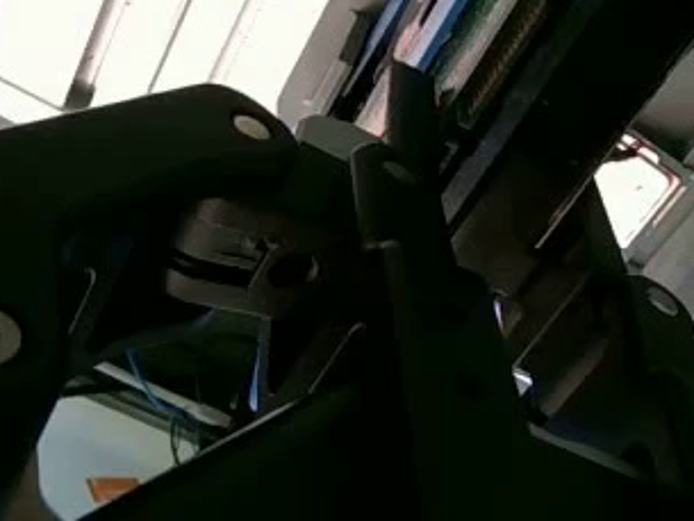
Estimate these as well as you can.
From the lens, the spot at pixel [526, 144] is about 13 centimeters away.
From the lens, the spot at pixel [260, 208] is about 11 centimeters away.
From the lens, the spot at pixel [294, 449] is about 8 centimeters away.
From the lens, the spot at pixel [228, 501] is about 7 centimeters away.
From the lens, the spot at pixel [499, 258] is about 14 centimeters away.
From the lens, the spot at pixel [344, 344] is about 9 centimeters away.
